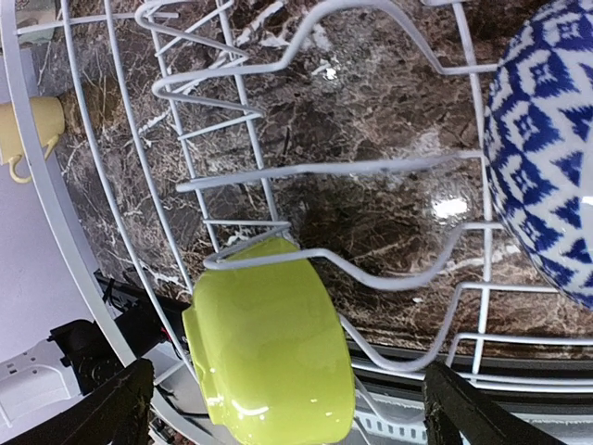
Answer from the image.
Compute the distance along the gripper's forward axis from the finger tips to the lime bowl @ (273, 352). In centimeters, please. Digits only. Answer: 1.2
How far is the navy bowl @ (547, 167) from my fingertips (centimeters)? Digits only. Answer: 9.8
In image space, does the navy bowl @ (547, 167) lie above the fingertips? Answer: yes
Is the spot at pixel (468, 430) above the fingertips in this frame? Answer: no
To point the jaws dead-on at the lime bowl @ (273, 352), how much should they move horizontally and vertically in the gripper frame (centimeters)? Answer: 0.5 to the left; 0.3 up
